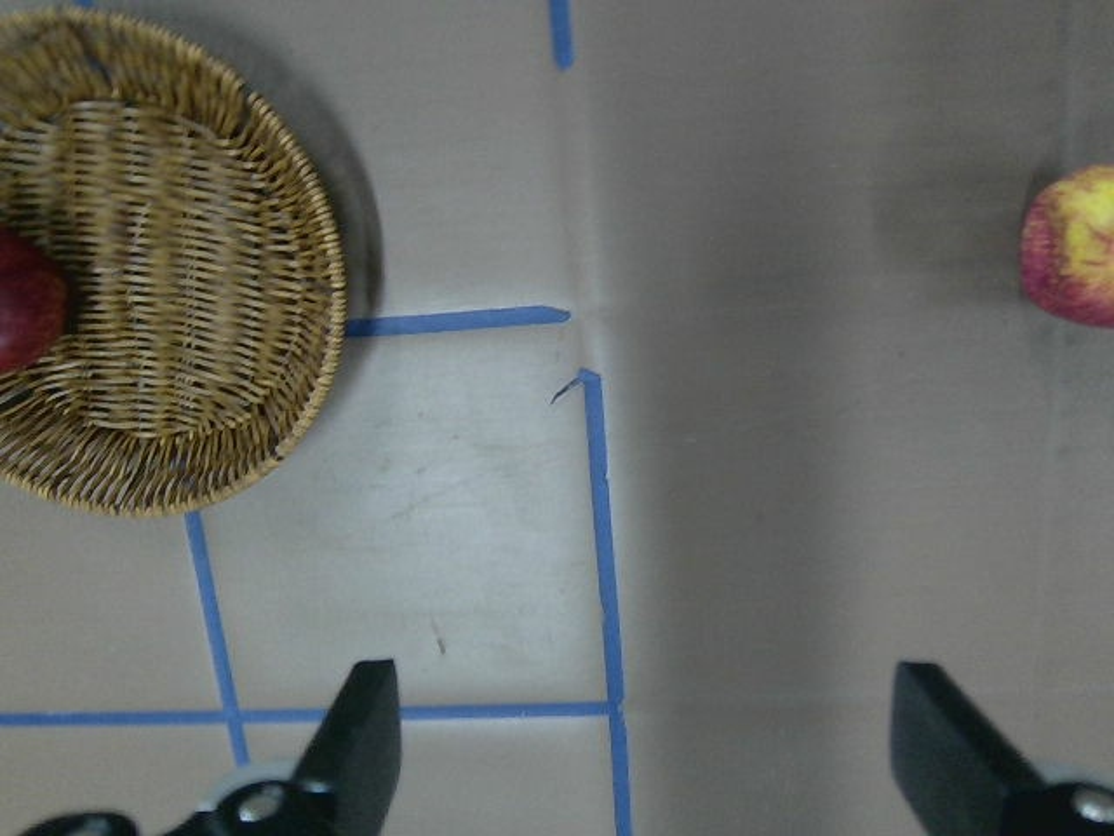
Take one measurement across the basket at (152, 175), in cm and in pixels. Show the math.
Physical size: about 22.5 cm
Edges: (173, 35), (173, 511)
Apparent size = 511 - 35 = 476 px
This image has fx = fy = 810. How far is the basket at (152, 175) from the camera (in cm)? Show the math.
Distance from the camera = focal length * physical size / apparent size = 810 * 22.5 / 476 = 38.3 cm
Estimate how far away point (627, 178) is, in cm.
39.8
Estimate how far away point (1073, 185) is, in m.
0.348
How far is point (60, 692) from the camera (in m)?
0.493
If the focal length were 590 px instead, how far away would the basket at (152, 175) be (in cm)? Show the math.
Distance from the camera = focal length * physical size / apparent size = 590 * 22.5 / 476 = 27.9 cm
